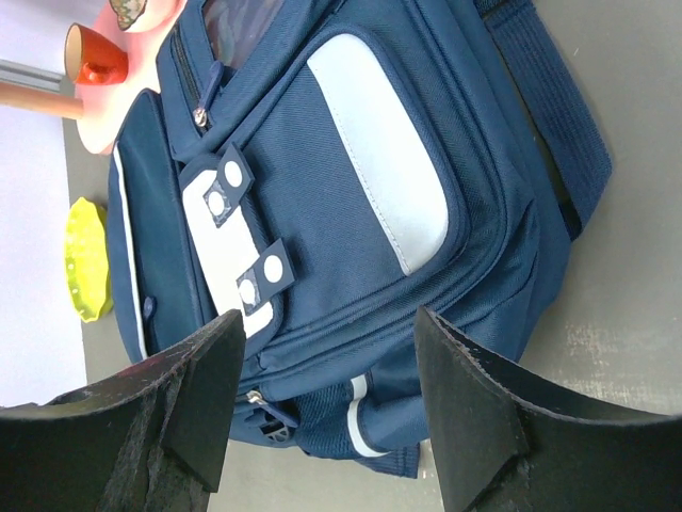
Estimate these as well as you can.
When the bag strap at pixel (x=567, y=127) and the red cup at pixel (x=93, y=61) are compared by distance to the camera, the closer is the bag strap.
The real width of the red cup at pixel (x=93, y=61) is roughly 6.9cm.
